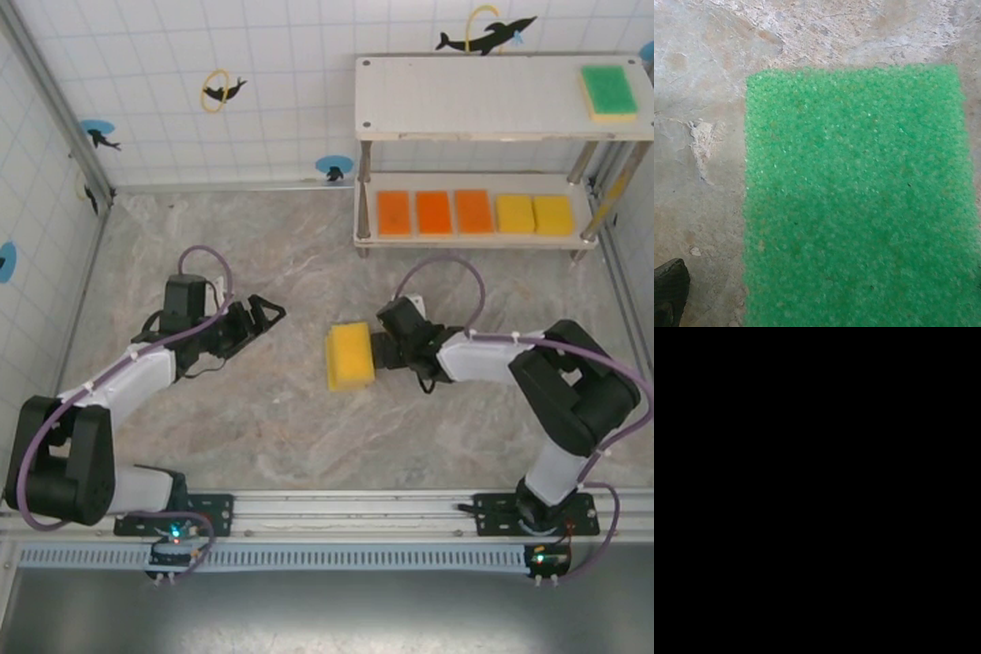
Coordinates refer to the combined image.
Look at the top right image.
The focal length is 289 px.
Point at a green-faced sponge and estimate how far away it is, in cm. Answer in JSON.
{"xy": [862, 205], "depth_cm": 9.0}
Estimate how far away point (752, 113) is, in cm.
10.8
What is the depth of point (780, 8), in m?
0.118
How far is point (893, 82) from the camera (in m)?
0.106
